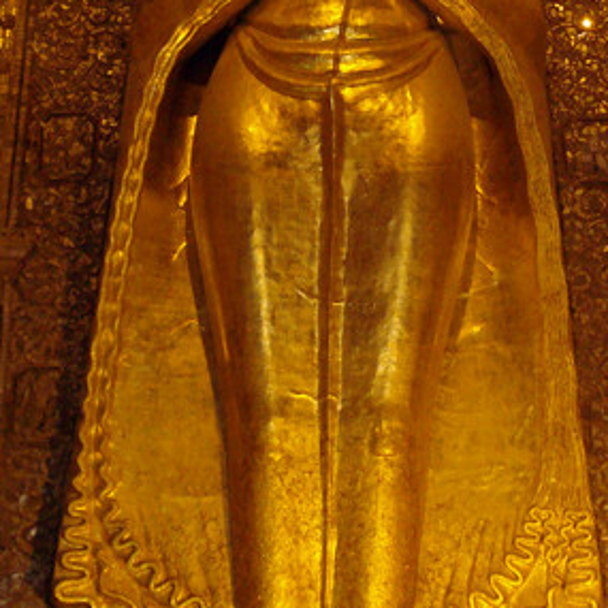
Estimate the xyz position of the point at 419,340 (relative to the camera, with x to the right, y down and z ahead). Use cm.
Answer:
(33, 10, 544)

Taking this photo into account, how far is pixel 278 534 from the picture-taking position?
527 centimetres

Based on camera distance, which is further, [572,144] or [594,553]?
[572,144]

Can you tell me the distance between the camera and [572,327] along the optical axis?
20.1 ft

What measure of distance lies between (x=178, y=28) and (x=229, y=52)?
216 mm

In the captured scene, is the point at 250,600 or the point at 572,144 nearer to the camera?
the point at 250,600

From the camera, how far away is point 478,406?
5.69 m

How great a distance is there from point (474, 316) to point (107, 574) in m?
1.34

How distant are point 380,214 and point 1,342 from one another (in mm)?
1438

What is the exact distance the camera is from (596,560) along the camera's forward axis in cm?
536

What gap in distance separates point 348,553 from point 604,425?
1.18 meters

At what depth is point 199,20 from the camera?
18.0 ft

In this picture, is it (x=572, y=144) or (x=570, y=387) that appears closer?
(x=570, y=387)

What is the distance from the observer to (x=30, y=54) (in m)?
6.54

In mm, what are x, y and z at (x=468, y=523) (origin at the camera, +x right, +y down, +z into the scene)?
(484, 647, 5575)

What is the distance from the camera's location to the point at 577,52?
21.4 ft

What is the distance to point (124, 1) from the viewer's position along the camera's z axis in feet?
21.6

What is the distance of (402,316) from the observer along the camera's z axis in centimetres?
543

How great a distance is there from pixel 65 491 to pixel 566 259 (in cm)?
180

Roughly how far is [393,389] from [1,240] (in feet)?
5.21

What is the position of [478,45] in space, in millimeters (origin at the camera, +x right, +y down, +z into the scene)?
(525, -775, 5625)
